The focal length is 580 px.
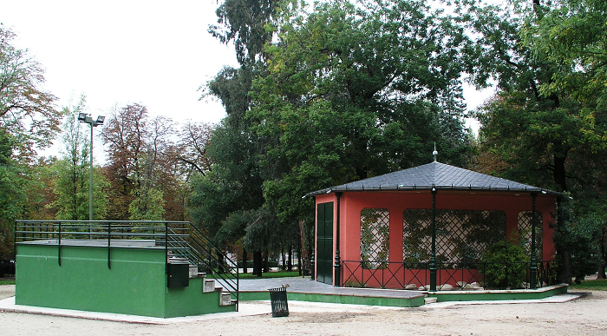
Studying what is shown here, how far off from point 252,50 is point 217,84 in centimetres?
249

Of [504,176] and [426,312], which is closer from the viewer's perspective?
[426,312]

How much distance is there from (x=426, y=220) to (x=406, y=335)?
24.6ft

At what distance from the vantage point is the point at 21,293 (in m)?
13.5

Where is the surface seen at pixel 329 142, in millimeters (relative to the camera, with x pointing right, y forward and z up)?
(1040, 23000, 989)

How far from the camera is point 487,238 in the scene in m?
16.8

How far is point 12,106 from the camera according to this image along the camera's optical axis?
30531 mm

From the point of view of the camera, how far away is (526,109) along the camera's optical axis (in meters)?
23.6

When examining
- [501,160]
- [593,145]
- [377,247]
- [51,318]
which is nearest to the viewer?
[51,318]

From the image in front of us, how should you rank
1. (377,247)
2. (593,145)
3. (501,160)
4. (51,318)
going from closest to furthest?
(51,318), (377,247), (593,145), (501,160)

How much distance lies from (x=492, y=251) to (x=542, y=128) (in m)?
7.81

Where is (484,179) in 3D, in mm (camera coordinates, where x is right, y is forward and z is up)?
(5112, 16531, -319)

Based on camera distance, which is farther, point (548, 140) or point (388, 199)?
point (548, 140)

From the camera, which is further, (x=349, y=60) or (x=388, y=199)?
(x=349, y=60)

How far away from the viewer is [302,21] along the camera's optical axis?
26.7 m

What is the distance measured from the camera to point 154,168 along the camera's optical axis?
31516mm

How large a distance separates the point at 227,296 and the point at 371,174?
14.3 metres

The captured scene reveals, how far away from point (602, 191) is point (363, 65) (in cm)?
1174

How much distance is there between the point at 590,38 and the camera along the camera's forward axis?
11977 mm

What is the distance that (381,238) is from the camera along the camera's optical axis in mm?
16297

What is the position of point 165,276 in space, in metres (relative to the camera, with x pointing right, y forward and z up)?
(-2.66, 11.23, -2.08)

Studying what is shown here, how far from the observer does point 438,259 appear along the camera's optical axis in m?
16.4

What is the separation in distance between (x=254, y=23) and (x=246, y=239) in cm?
1082
